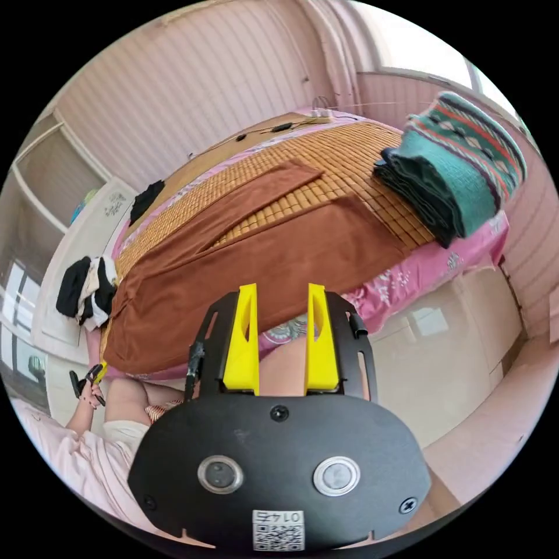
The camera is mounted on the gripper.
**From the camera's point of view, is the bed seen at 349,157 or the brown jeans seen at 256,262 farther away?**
The bed.

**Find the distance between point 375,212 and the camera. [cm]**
27.7 cm.

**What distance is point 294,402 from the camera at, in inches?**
1.8 in.

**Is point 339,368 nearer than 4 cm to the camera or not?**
No.

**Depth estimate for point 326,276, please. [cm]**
25.7 cm.

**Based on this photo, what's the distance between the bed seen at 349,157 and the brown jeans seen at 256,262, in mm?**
441 mm.

